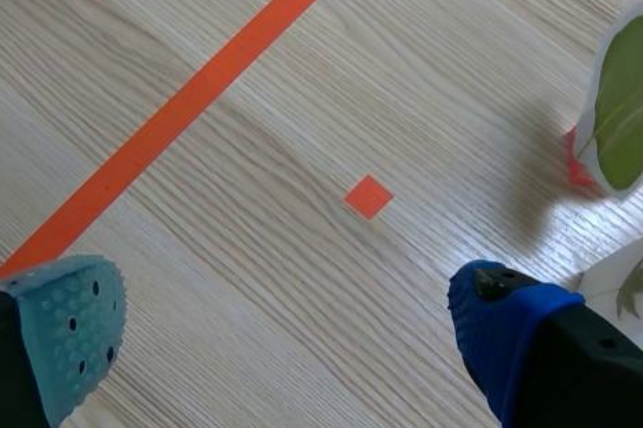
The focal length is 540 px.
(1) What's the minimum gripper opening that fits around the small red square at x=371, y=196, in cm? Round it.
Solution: about 2 cm
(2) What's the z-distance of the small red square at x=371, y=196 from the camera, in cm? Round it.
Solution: about 31 cm
